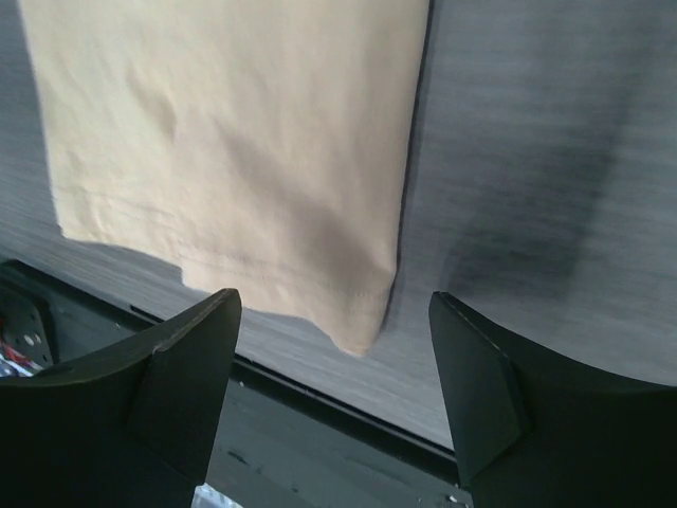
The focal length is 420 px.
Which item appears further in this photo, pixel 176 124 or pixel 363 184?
pixel 176 124

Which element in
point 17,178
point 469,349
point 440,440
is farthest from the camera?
point 17,178

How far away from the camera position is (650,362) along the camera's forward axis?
0.129 meters

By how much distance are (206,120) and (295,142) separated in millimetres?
48

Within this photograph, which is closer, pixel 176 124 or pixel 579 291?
pixel 579 291

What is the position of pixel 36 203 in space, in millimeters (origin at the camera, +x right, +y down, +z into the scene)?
(-211, -35, 285)

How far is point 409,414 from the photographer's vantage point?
0.184 metres

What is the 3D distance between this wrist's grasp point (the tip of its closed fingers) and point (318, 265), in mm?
34

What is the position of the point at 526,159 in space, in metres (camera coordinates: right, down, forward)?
(0.057, -0.029, 0.127)

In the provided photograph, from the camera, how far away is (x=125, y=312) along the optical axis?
0.905 feet

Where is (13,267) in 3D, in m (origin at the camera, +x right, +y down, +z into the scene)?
(-0.262, 0.011, 0.328)

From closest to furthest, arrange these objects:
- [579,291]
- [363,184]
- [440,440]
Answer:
[579,291], [363,184], [440,440]

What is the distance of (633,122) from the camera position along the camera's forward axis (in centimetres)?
11.1

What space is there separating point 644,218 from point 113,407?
139 millimetres

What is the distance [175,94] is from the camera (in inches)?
7.39

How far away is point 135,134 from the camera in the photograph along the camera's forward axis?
210 millimetres

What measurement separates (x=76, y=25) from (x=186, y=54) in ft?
0.249

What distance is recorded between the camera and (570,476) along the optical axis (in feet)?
0.213

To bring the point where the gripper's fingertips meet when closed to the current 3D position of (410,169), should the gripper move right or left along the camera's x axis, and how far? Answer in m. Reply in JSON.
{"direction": "right", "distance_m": 0.028}

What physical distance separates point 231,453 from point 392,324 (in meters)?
0.165

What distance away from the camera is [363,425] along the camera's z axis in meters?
0.202

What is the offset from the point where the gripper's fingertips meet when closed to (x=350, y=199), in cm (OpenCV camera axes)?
(0.7, -3.9, 1.2)

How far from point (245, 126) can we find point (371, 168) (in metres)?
0.060

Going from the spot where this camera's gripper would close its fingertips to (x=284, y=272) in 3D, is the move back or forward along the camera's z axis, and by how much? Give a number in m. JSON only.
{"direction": "forward", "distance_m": 0.042}

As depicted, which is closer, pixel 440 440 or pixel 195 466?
pixel 195 466

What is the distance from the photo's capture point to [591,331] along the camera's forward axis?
13.4 centimetres

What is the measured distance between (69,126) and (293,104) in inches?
6.23
